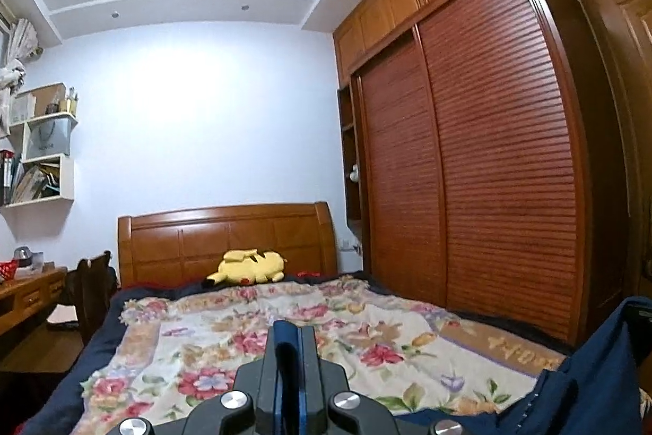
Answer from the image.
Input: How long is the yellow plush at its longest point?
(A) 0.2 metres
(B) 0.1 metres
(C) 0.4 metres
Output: C
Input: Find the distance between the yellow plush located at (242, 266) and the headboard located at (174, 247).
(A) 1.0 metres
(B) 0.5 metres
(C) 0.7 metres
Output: B
